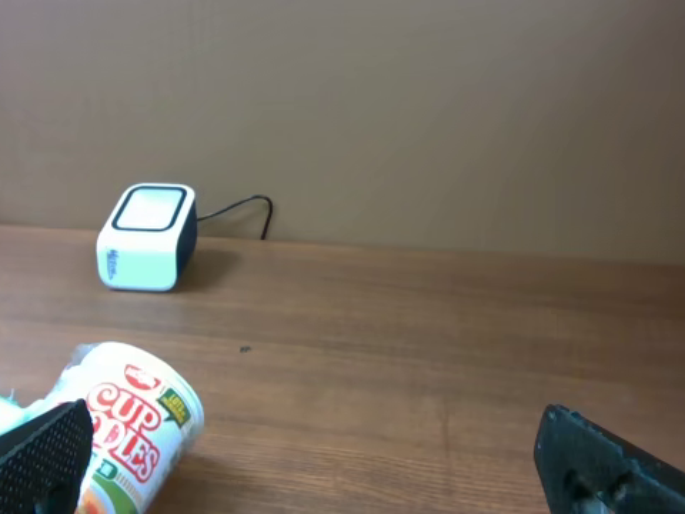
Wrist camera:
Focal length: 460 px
distance from camera to the scanner near (x=149, y=236)?

0.486 meters

Of point (x=403, y=446) and the tub near (x=126, y=420), which is a longer way from the camera?

point (x=403, y=446)

i need the depth for point (x=353, y=132)

0.572 meters

Could you estimate how much farther point (x=503, y=242) is from the camera than point (x=471, y=331)?

0.164 meters

What depth would a depth sensor at the camera report for point (x=565, y=290)?

0.549 meters

